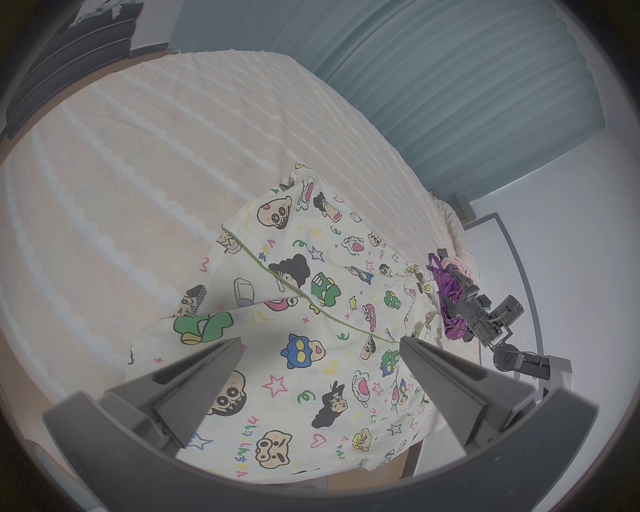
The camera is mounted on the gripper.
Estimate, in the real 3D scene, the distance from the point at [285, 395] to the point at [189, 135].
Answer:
Around 0.360 meters.
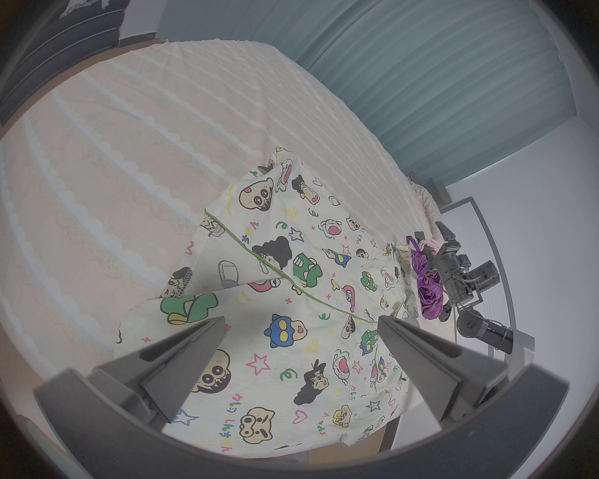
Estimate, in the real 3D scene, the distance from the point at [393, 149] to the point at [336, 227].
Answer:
Around 1.449 meters.
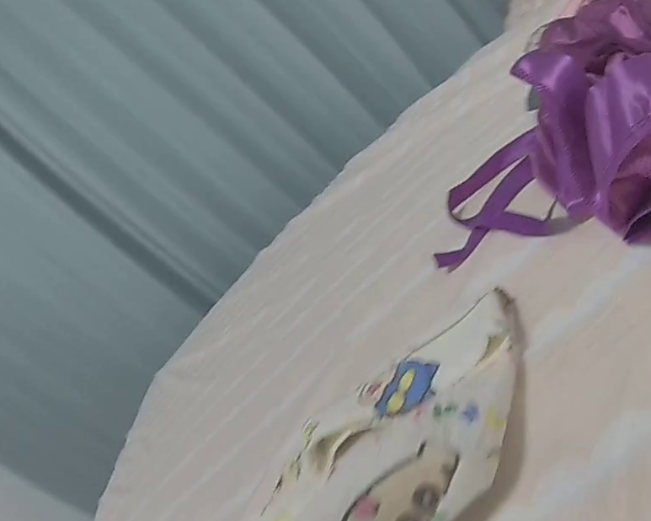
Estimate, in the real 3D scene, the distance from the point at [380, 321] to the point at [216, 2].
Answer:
Around 1.328 meters.
